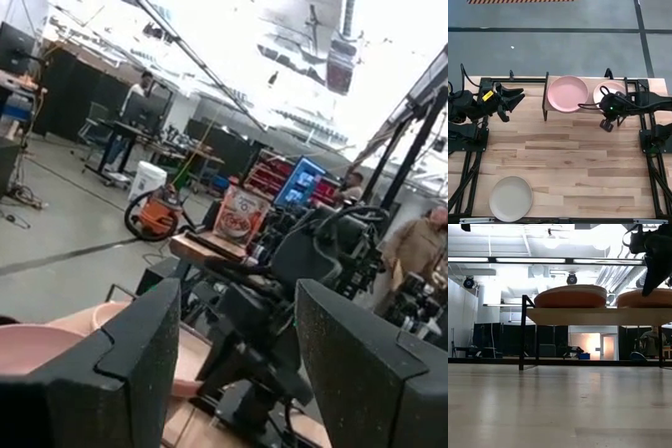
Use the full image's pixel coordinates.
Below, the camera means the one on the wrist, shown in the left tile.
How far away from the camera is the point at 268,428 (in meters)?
0.73

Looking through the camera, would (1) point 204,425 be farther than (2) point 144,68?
No

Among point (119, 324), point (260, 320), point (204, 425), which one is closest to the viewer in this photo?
point (119, 324)

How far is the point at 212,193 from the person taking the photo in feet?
17.61

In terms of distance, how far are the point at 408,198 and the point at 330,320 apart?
5464 millimetres

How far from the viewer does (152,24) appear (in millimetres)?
5284

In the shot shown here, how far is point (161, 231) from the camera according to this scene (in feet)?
14.62

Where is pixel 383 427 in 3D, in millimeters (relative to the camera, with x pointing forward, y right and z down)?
(65, 25, 32)

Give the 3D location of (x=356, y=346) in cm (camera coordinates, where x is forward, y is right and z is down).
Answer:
(7.2, 2.3, 2.2)

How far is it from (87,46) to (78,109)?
826mm

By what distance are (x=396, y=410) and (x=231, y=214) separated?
2.34 metres

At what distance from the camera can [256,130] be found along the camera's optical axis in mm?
5312

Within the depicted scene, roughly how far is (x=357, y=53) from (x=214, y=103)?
1842 mm

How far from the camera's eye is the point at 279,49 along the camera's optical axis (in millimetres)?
5203

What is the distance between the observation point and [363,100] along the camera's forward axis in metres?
5.06

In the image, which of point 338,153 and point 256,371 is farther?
point 338,153

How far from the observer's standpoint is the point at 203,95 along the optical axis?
17.657ft
